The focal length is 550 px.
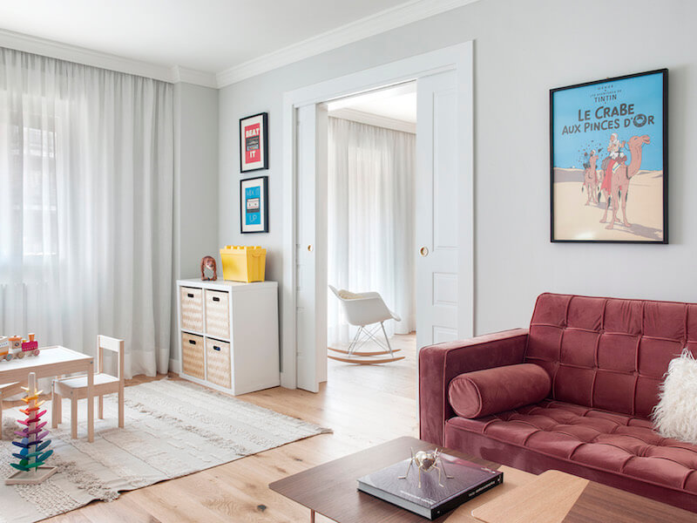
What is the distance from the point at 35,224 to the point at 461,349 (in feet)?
11.0

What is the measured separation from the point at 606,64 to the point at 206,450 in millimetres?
2827

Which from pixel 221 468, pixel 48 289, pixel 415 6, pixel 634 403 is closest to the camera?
pixel 634 403

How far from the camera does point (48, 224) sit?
13.6 ft

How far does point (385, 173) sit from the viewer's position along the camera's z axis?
6590 mm

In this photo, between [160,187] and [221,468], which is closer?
[221,468]

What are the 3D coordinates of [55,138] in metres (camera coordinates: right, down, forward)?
(-2.23, -0.94, 4.18)

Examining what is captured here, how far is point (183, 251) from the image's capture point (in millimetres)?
4797

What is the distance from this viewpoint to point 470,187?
10.2 feet

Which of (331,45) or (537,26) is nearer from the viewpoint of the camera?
(537,26)

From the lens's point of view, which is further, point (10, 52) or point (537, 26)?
point (10, 52)

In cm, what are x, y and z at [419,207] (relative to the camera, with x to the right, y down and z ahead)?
(44, -34, 340)

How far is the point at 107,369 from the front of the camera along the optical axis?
14.8ft

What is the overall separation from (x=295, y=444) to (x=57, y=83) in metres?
3.27

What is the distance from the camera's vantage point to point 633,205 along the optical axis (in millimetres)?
2555

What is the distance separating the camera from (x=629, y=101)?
2.55 meters

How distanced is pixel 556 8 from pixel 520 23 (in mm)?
196

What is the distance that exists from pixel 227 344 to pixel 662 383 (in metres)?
2.88

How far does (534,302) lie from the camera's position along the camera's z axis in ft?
9.52

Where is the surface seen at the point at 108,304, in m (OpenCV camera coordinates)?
(-1.94, 0.35, 4.46)

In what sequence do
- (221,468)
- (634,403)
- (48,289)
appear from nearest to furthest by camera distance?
(634,403)
(221,468)
(48,289)

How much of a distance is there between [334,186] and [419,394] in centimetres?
389

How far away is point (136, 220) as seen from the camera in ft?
15.3
